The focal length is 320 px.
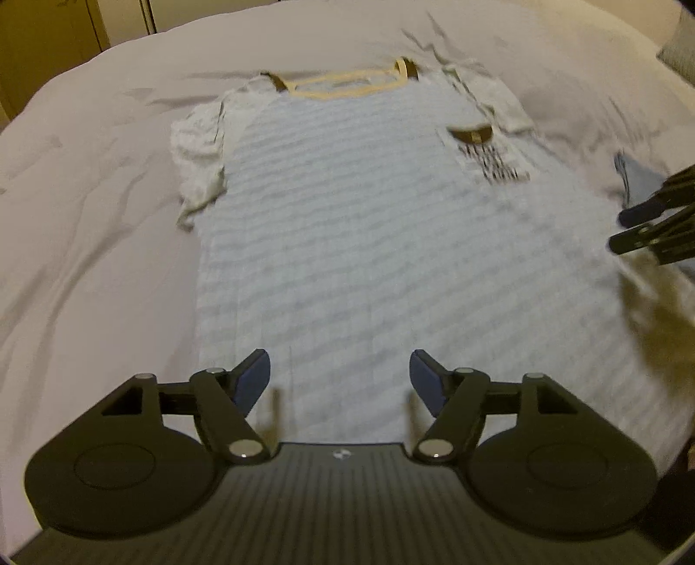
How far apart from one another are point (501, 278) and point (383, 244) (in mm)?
91

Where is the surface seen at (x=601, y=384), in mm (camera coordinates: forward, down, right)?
(167, 72, 183)

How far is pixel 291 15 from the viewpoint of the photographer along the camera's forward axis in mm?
567

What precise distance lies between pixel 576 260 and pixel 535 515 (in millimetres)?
248

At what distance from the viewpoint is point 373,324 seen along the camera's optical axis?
0.672ft

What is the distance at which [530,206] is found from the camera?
255 millimetres

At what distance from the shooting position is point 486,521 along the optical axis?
0.127ft

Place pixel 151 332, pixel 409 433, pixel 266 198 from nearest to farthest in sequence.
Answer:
pixel 409 433, pixel 151 332, pixel 266 198

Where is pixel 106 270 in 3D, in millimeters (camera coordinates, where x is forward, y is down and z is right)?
(237, -13, -219)

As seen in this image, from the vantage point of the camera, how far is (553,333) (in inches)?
7.46

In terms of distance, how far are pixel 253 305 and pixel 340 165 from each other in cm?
16.1

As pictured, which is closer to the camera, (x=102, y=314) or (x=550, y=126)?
(x=102, y=314)

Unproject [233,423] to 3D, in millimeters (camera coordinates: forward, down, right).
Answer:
(70, 34, -27)

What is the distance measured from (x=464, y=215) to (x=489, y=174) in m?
0.080

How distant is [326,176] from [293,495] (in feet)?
0.901

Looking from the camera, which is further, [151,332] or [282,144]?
[282,144]

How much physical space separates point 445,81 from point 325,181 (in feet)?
0.937

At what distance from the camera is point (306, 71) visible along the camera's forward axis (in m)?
0.407

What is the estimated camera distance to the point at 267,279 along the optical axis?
22.8 cm

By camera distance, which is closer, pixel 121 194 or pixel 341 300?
pixel 341 300

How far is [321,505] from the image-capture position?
0.150 ft

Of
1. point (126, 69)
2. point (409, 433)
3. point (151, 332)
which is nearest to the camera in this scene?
point (409, 433)

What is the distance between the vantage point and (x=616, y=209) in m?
0.262
